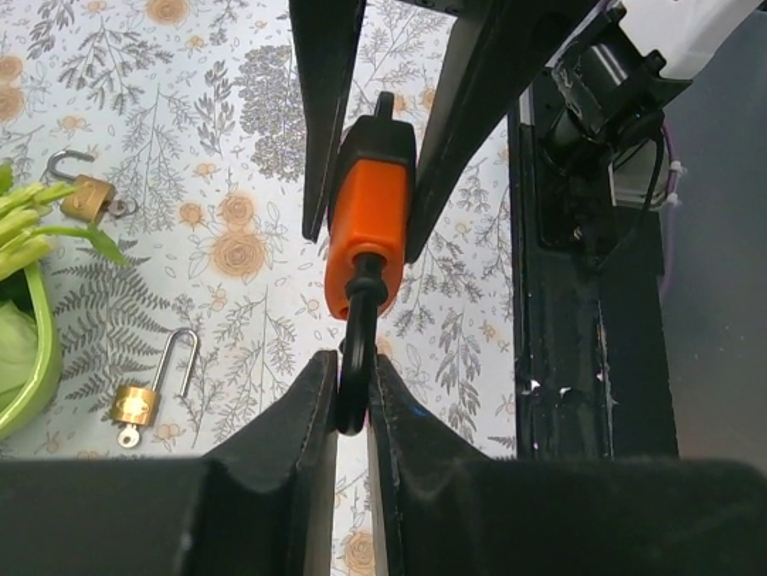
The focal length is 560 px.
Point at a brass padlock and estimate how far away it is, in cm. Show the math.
Location: (92, 199)
Endpoints: (62, 211), (97, 178)
Size in the image = √((97 - 62)² + (211 - 178)²) = 48 px
Actual size ≈ 3.9 cm
Depth = focal length × actual size / size in the image = 560 × 3.9 / 48 = 45.5 cm
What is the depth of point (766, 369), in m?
0.47
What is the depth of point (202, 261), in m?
0.46
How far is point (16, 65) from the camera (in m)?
0.51
